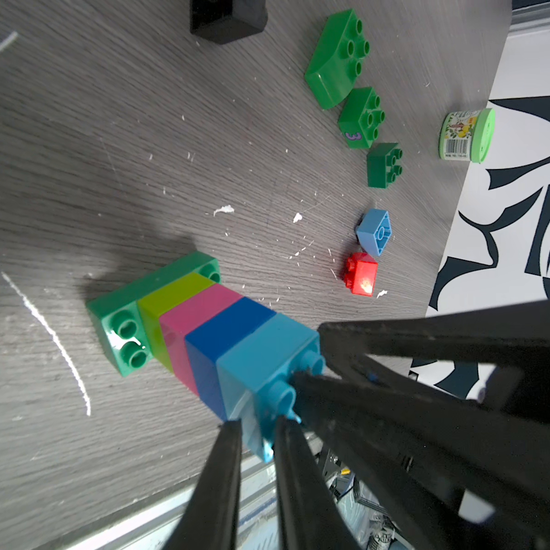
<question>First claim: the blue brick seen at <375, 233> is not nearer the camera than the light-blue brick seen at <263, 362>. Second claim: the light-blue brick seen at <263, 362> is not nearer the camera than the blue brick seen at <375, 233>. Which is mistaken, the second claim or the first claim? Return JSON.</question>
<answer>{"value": "the second claim"}</answer>
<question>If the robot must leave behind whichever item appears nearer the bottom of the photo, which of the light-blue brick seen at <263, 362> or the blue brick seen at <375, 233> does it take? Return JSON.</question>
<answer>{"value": "the blue brick"}</answer>
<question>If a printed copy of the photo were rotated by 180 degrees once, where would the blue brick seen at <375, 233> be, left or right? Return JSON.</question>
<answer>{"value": "left"}</answer>
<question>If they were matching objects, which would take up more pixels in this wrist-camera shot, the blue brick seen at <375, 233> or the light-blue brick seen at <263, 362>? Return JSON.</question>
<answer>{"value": "the light-blue brick"}</answer>
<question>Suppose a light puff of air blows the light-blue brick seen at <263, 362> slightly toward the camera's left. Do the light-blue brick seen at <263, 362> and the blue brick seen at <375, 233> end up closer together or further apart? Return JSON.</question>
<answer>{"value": "further apart"}</answer>
